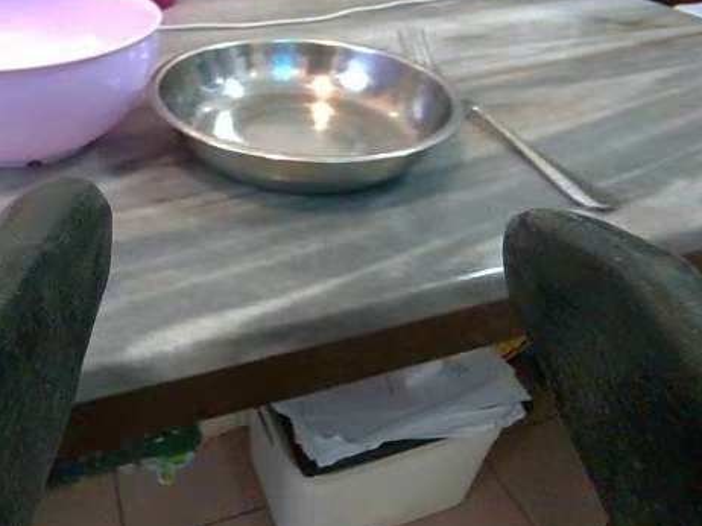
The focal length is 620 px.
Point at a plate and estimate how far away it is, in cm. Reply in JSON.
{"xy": [306, 111], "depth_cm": 34.9}
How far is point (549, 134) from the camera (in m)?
0.351
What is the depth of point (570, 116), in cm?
37.4
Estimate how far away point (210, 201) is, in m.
0.277
